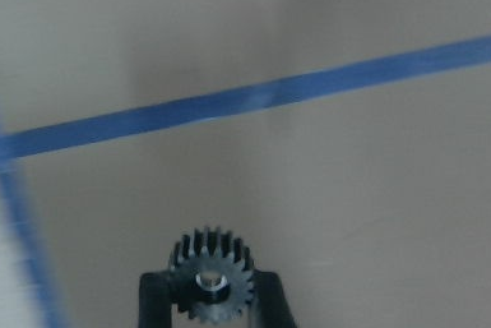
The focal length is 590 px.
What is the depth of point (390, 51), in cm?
22.2
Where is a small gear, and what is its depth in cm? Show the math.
Location: (212, 263)
Opposite edges: (204, 229), (219, 322)
Apparent size = √((219 - 204)² + (322 - 229)²) = 94 px
Real size ≈ 2.2 cm
Distance from the camera = focal length · real size / apparent size = 590 · 2.2 / 94 = 13.8 cm
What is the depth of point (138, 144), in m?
0.228
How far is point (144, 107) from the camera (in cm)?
22.5
